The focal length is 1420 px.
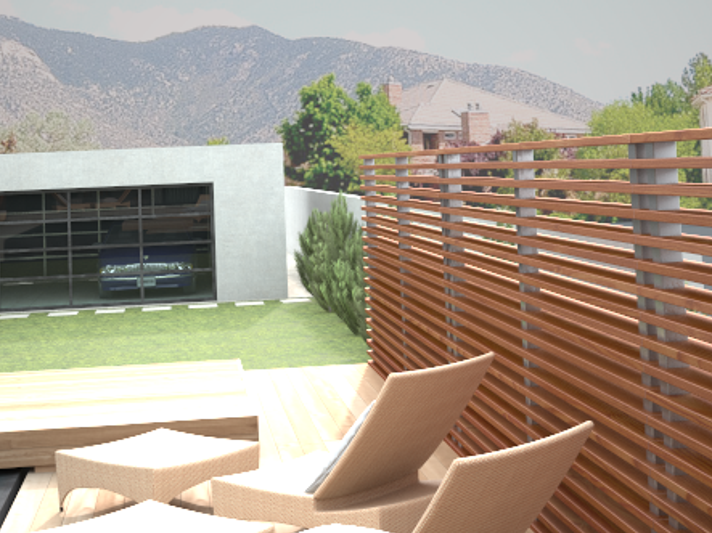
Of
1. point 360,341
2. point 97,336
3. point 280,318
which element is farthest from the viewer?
point 280,318

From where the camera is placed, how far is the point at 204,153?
25.5 meters

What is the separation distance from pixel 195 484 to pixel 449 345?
196 cm

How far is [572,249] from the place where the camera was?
18.6 feet

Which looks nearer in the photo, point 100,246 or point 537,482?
point 537,482

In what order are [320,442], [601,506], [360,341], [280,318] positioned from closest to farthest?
[601,506] → [320,442] → [360,341] → [280,318]

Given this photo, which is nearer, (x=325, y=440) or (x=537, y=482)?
(x=537, y=482)

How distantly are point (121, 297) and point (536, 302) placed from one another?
65.6 ft

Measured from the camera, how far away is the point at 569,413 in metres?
5.99

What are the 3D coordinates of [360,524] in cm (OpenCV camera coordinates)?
(2, 103, 606)

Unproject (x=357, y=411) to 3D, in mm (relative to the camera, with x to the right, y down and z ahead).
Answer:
(10, 963, 9930)

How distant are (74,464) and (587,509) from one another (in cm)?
274

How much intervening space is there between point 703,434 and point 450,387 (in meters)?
1.80

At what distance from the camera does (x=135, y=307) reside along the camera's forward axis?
83.7 ft

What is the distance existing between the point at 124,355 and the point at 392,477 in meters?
12.4

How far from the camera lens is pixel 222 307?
81.2ft

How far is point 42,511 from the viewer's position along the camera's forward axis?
746 centimetres

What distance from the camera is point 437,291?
877 cm

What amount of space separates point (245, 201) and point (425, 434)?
19517mm

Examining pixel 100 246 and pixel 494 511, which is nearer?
pixel 494 511

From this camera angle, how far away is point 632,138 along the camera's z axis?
15.8 feet

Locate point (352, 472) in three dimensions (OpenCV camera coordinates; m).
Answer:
(-0.01, 0.85, 6.20)

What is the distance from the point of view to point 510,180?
21.8 feet
